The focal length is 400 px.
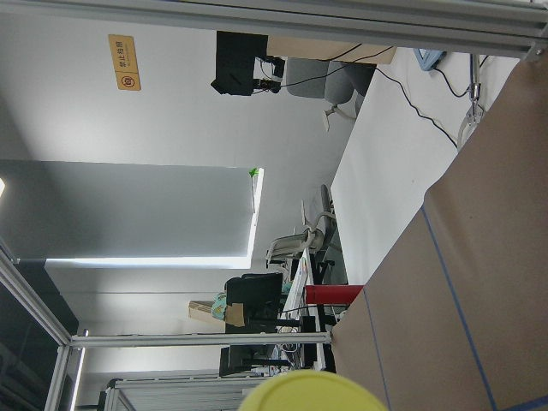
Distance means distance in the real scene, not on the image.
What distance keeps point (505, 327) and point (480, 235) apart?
144 millimetres

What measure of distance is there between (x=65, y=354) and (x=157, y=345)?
0.984ft

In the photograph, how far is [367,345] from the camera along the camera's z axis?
1.108 meters

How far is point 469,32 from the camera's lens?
490 mm

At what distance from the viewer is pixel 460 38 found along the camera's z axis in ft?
1.622

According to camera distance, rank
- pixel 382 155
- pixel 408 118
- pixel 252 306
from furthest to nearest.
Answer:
pixel 252 306 → pixel 382 155 → pixel 408 118

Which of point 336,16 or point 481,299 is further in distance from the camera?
point 481,299

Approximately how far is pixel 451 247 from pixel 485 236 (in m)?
0.097

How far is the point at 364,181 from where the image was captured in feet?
4.757

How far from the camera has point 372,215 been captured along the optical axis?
136.8 centimetres

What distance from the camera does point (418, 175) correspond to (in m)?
1.062

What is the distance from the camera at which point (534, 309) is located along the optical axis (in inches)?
21.06

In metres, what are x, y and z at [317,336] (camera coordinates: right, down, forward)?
(0.152, 0.476, 1.429)

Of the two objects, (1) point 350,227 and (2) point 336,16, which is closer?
(2) point 336,16

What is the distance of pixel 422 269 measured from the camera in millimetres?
829

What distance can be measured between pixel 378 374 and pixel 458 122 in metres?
0.659

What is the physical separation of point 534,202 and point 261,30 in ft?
1.402

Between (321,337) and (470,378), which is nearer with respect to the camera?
(470,378)

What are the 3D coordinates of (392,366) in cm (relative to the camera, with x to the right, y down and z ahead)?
(28.3, 39.1, 95.5)

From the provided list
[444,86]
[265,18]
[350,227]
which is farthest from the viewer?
[350,227]

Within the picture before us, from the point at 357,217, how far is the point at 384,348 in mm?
599

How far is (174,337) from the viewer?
4.543 feet

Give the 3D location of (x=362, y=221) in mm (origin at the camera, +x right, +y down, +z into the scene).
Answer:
(322, 63, 1458)
